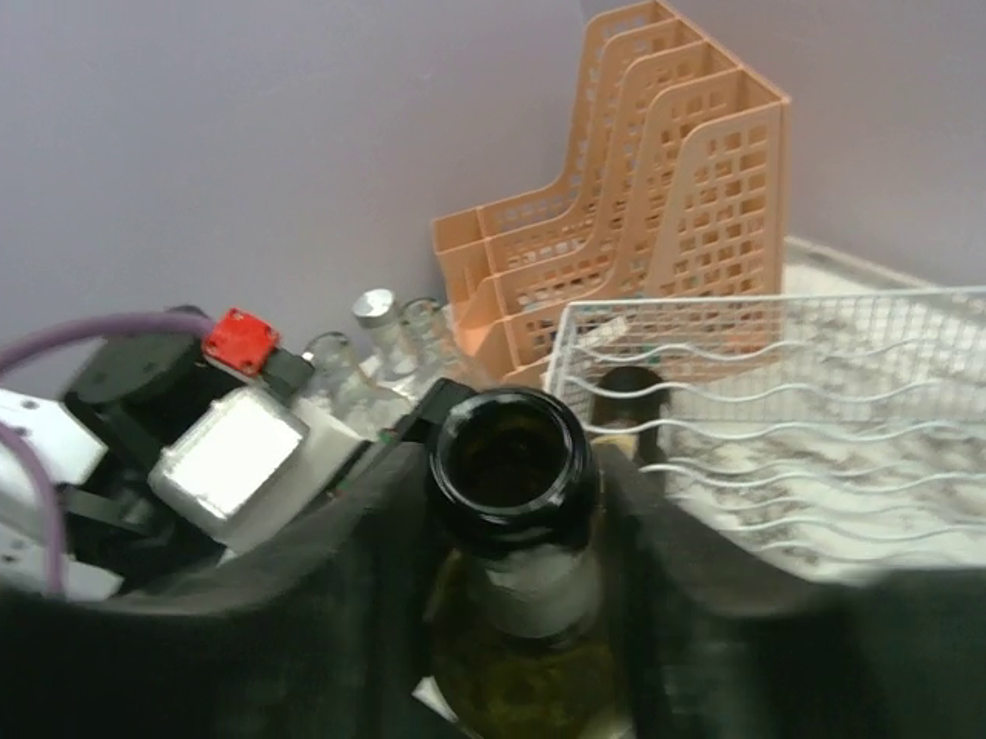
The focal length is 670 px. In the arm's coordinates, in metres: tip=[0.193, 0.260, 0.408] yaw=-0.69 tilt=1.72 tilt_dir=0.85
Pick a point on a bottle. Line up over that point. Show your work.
Bottle: pixel (516, 622)
Spot straight below the gripper: below the picture
Gap right in the picture: about 0.001 m
Gap up in the picture: about -0.037 m (measured parallel to the ground, though from here the point appears above the landing spot)
Picture right, in the arm's axes = (cos(yaw), sin(yaw)) = (cos(-0.69), sin(-0.69)) = (0.771, -0.637)
Picture up, in the arm's axes = (-sin(yaw), cos(yaw)) = (0.637, 0.771)
Move = gap right * picture right + gap up * picture up = 0.001 * (0.771, -0.637) + (-0.037) * (0.637, 0.771) = (-0.023, -0.029) m
New position = tip + move = (0.193, 0.260) + (-0.023, -0.029) = (0.170, 0.231) m
Length of the move = sqrt((-0.023)^2 + (-0.029)^2) = 0.037 m
Already lined up (within 0.02 m)? 0.037 >= 0.02, so no
